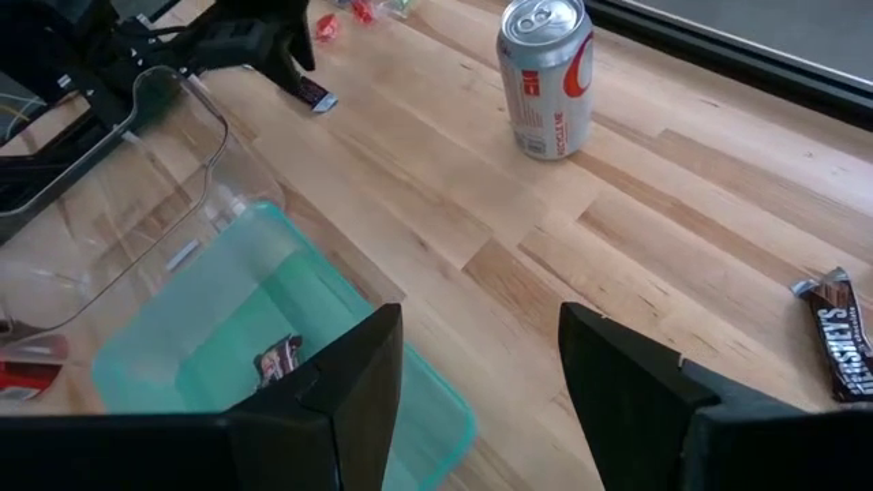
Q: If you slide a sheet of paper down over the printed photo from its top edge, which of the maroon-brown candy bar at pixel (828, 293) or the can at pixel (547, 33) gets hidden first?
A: the can
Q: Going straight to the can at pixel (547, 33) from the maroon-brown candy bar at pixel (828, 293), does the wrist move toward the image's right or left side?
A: left
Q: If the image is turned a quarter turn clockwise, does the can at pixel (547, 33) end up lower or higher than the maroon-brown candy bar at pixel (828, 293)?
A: higher
